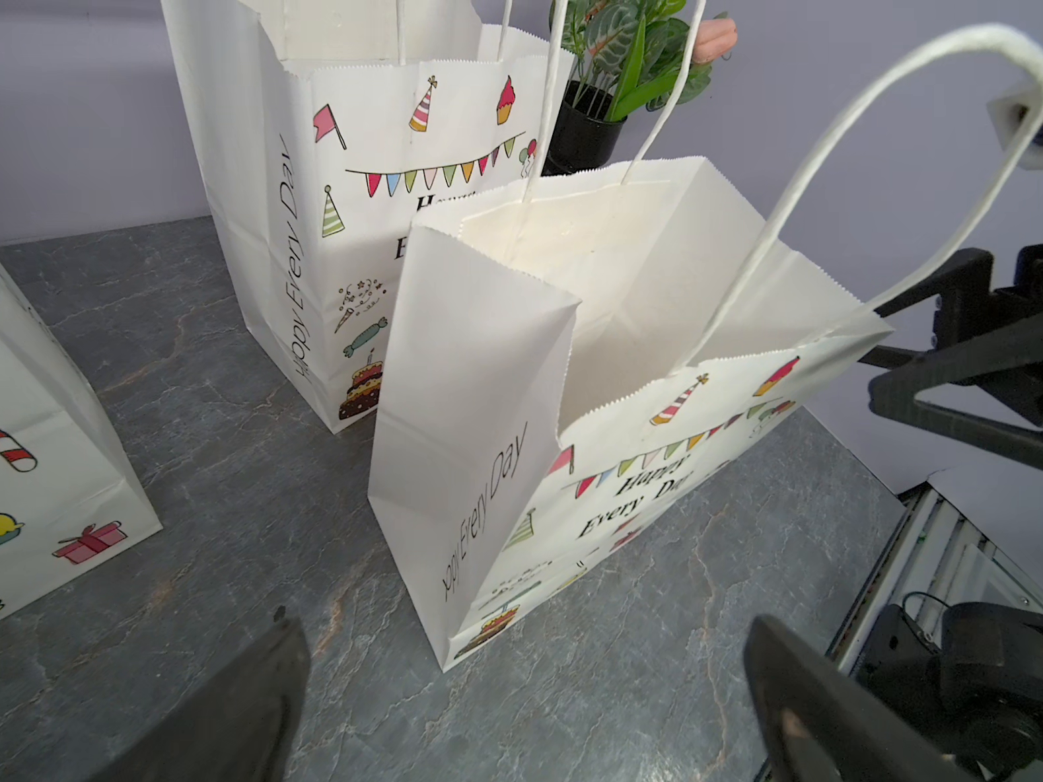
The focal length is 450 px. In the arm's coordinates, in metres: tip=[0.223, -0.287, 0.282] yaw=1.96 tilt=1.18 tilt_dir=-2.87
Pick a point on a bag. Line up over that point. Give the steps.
Bag: at (333, 144)
Spot straight below the gripper: (404, 738)
Offset right in the picture ≈ -0.092 m
Offset up in the picture ≈ 0.215 m
Picture right, in the arm's axes = (cos(yaw), sin(yaw)) = (cos(1.96), sin(1.96)) = (-0.379, 0.925)
Picture up, in the arm's axes = (-sin(yaw), cos(yaw)) = (-0.925, -0.379)
Move = offset right * picture right + offset up * picture up = -0.092 * (-0.379, 0.925) + 0.215 * (-0.925, -0.379) = (-0.164, -0.167) m
Target = tip + move = (0.223, -0.287) + (-0.164, -0.167) = (0.059, -0.454) m
Length of the move = sqrt((-0.164)^2 + (-0.167)^2) = 0.234 m
Lined up to begin with (within 0.02 m)? 0.234 >= 0.02, so no
